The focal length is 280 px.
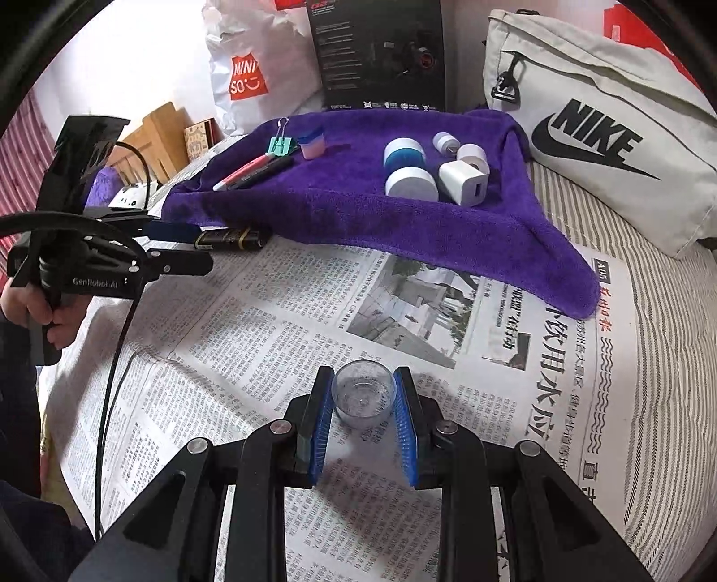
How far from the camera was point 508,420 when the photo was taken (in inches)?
4.21

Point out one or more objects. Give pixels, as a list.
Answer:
- clear cup [363,394]

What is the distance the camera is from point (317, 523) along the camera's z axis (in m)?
0.089

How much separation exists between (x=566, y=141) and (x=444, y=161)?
0.444 ft

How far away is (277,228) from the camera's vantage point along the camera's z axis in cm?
19.8

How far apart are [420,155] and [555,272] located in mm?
129

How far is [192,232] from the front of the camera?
0.700 feet

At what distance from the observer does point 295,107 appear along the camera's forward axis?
37.9cm

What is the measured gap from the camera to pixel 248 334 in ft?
0.506

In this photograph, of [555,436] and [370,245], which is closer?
[555,436]

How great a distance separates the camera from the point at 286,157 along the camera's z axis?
0.884ft

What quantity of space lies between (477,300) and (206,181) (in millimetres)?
304

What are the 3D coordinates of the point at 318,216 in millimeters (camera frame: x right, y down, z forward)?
(-30, -57, 173)

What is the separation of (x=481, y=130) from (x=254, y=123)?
0.388m

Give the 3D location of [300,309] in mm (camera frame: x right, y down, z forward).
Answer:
(-38, 3, 161)

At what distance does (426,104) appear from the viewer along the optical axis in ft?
1.072

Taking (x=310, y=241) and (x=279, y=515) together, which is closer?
(x=279, y=515)

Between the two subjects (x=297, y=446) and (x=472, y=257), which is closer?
(x=297, y=446)
